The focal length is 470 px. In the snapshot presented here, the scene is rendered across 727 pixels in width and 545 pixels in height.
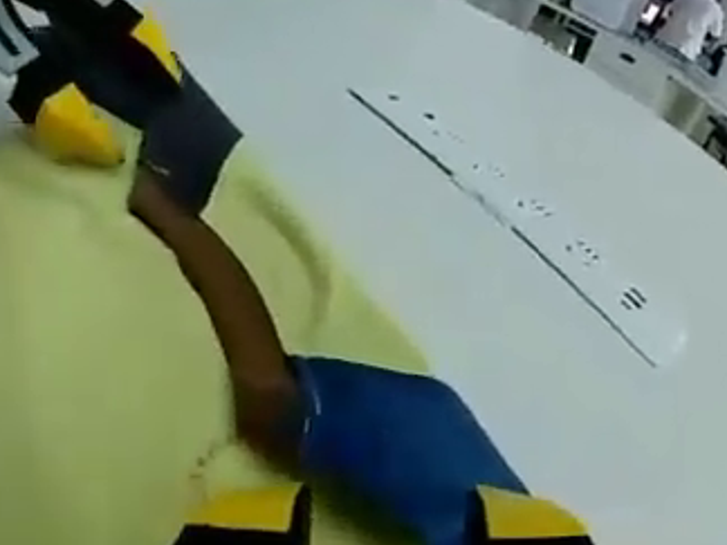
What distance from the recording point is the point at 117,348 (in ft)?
0.47

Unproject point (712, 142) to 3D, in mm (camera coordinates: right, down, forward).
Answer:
(3031, -1138, 3200)

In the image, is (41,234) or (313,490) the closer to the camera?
(313,490)

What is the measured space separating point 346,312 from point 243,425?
5.6cm

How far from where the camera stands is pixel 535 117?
429 mm

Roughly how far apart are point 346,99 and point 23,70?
0.758 ft

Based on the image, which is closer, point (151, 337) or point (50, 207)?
point (151, 337)

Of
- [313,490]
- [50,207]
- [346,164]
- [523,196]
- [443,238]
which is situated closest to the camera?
[313,490]

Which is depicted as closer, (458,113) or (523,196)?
(523,196)

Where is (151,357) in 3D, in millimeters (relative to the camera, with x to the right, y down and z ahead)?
(-71, 29, 146)

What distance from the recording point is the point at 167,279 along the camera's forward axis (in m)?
0.17

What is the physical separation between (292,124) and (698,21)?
4.24 metres

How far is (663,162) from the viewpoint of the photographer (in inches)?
18.71

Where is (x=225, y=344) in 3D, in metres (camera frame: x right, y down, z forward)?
(-0.048, 0.025, 0.157)

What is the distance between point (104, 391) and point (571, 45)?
3.73m

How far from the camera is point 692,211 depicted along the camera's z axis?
0.39 meters

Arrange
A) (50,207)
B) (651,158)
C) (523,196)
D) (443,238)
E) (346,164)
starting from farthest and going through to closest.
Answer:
(651,158) > (523,196) > (346,164) > (443,238) > (50,207)

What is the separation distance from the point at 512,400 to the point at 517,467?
30 millimetres

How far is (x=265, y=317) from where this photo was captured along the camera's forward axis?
0.17 m

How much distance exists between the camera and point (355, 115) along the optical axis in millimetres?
325

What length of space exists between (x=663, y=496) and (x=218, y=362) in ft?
0.61

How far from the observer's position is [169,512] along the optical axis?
112 mm

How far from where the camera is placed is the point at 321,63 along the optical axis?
1.274ft
